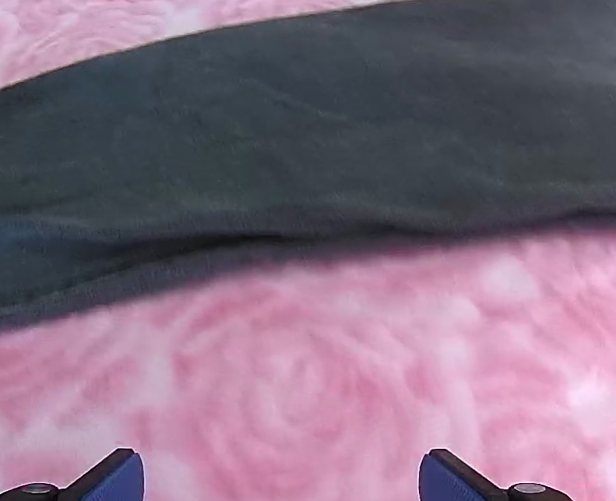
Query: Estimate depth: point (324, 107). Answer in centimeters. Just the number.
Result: 30.9
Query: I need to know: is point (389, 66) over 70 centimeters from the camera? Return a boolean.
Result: False
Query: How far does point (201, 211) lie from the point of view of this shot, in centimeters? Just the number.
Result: 25.8
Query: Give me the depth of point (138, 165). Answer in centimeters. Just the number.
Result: 28.5
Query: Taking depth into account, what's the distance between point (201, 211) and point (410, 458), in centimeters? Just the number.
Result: 14.2
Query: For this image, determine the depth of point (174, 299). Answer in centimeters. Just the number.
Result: 24.3
